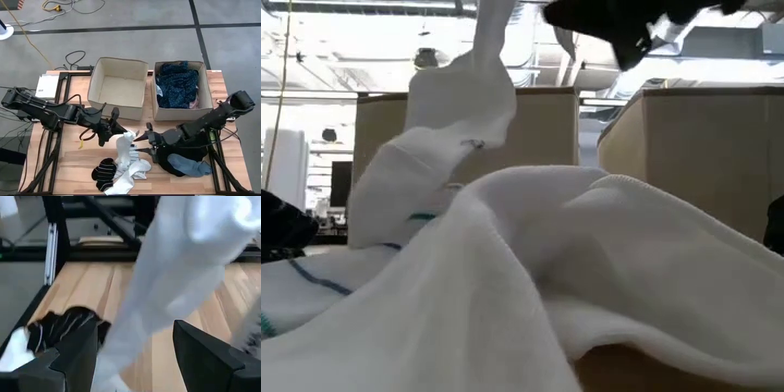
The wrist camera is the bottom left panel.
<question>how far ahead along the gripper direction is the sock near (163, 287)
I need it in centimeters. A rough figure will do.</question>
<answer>2 cm</answer>
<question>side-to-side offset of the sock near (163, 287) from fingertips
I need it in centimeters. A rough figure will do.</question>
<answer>right: 2 cm</answer>
